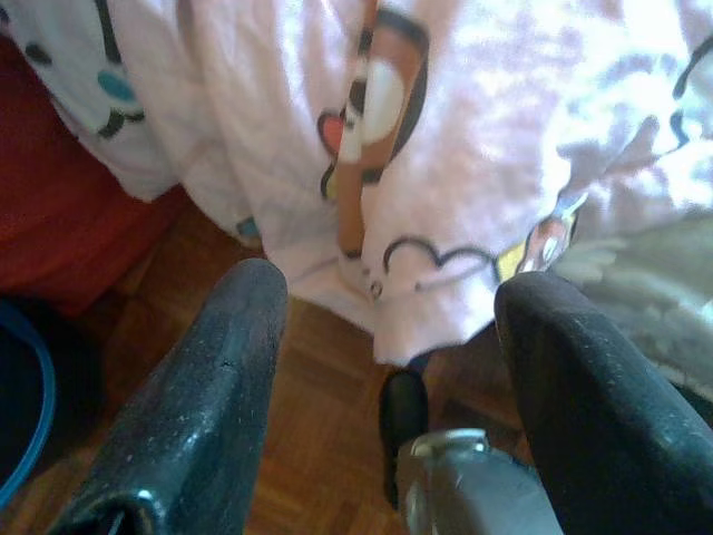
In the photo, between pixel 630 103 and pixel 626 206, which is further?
pixel 626 206

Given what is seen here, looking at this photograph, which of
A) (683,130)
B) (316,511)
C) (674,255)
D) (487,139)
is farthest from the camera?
(316,511)

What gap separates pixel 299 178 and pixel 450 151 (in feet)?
0.407

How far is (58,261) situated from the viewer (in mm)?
552

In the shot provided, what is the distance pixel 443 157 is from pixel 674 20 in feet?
0.479

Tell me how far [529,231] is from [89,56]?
327 mm

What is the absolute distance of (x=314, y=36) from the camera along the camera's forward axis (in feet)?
0.860

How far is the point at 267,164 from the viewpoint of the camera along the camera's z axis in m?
0.321

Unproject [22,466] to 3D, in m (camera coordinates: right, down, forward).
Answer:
(-0.383, 0.229, 0.522)

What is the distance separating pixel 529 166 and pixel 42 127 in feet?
1.448

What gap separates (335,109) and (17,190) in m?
0.362

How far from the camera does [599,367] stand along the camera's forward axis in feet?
0.212

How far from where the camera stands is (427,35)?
0.762 feet

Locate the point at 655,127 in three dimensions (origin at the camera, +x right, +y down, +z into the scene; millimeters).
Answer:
(177, -83, 265)

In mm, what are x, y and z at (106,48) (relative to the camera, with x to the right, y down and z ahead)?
(-174, -153, 315)

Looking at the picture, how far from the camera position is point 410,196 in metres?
0.251

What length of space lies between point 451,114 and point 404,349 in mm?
137

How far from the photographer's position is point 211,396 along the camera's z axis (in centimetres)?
5.9

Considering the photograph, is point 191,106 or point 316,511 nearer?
point 191,106

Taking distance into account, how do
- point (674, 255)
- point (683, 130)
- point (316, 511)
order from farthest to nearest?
1. point (316, 511)
2. point (674, 255)
3. point (683, 130)

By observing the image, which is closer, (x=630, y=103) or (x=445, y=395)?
(x=630, y=103)

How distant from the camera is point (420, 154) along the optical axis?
243mm

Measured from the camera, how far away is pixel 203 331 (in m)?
0.069
